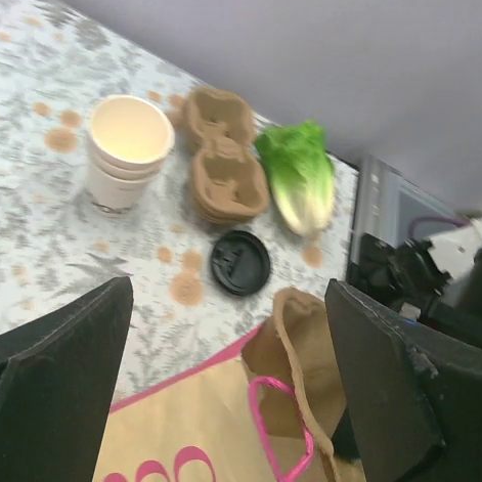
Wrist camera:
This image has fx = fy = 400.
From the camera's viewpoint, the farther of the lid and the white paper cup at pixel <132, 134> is the lid.
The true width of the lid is 0.089 m.
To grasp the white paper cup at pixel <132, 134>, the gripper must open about 0.086 m.
